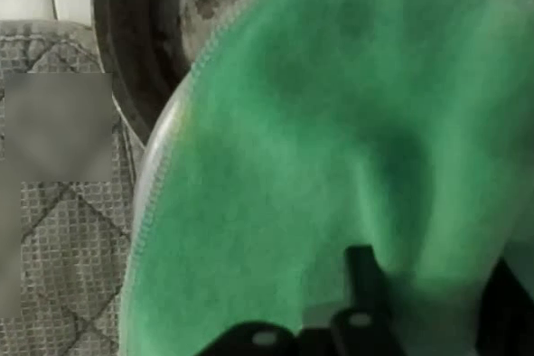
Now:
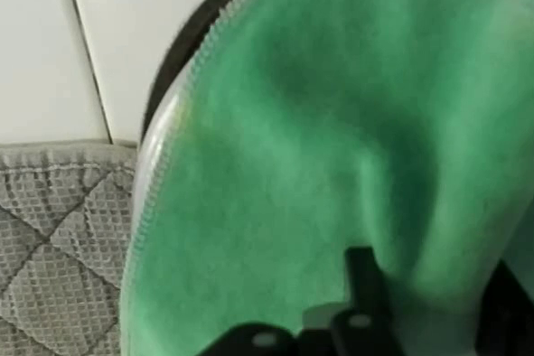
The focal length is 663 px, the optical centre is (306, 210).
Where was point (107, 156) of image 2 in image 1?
[53, 28]
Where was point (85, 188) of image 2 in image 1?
[28, 60]
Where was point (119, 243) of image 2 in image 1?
[57, 122]
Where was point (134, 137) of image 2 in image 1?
[82, 21]
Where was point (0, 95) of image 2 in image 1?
out of view
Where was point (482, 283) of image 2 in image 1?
on the gripper
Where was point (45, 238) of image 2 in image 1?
out of view
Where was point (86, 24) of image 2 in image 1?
out of view
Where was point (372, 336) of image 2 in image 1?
on the gripper
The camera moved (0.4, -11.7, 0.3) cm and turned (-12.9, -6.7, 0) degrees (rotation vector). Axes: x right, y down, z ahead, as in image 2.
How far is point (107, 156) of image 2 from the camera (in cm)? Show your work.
Same point in image 1: (53, 28)
Lens distortion: small
Without the rotation = (53, 28) rotated by (12.9, 6.7, 0) degrees = (120, -135)
Parallax in y = -135 − 156 = -291 px
Pixels from centre = -135 − 210 = -345 px
Depth = (focal length × move down − pixels from centre × move ahead) / parallax = (663 × (-11.7) − (-345) × 0.3) / (-291) = (-7757.1 − (-103.5)) / (-291) = -7653.6 / (-291) = 26.3 cm
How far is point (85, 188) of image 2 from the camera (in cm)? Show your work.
Same point in image 1: (28, 60)
Lens distortion: small
Without the rotation = (28, 60) rotated by (12.9, 6.7, 0) degrees = (98, -98)
Parallax in y = -98 − 188 = -286 px
Pixels from centre = -98 − 210 = -308 px
Depth = (focal length × move down − pixels from centre × move ahead) / parallax = (663 × (-11.7) − (-308) × 0.3) / (-286) = (-7757.1 − (-92.4)) / (-286) = -7664.7 / (-286) = 26.8 cm
